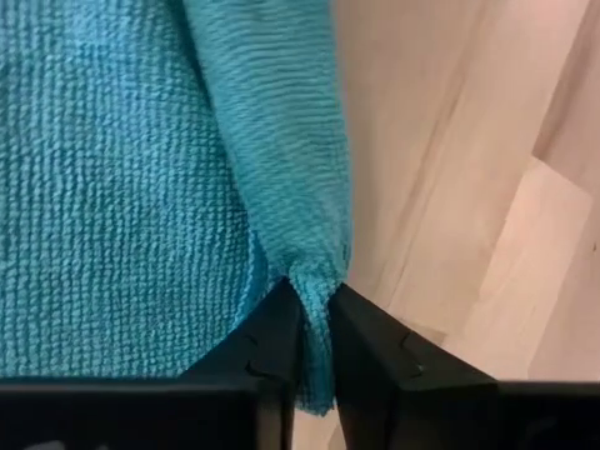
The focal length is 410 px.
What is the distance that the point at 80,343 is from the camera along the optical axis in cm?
9.3

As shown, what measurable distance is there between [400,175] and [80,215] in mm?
91

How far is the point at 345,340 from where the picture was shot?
0.081m

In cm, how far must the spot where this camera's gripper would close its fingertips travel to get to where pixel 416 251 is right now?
4.4

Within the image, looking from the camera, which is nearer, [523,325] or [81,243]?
[81,243]

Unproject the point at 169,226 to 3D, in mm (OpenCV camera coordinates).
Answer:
(-33, 0, 99)

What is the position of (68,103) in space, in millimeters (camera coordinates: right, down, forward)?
(-52, -27, 88)

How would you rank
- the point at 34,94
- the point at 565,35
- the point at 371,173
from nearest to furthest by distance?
the point at 34,94, the point at 371,173, the point at 565,35

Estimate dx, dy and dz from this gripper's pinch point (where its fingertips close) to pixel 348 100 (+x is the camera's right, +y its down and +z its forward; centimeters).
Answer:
(0.9, -5.6, 0.7)

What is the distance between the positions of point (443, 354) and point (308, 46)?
77 millimetres

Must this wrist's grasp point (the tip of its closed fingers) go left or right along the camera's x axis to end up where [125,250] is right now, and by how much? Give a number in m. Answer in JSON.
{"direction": "left", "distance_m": 0.047}

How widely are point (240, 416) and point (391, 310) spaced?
10.6 cm

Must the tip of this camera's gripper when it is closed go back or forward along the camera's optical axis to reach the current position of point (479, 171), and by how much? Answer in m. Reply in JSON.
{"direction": "forward", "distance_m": 0.034}

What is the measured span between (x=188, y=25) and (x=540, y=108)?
0.130m

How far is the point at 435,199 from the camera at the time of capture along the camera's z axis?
13.7cm

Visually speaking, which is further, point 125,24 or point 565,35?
point 565,35

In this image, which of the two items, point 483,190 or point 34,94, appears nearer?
point 34,94

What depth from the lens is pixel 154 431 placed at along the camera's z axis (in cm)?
3.5

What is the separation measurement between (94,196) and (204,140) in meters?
0.029

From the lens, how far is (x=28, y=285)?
8.7 centimetres

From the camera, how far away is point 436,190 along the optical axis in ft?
0.447

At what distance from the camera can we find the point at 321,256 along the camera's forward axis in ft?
0.333

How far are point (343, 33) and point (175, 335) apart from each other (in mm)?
94

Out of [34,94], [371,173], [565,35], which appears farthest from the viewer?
[565,35]

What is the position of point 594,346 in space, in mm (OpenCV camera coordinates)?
(138, 57, 194)

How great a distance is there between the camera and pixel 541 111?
0.508ft

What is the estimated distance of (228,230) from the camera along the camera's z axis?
0.105 m
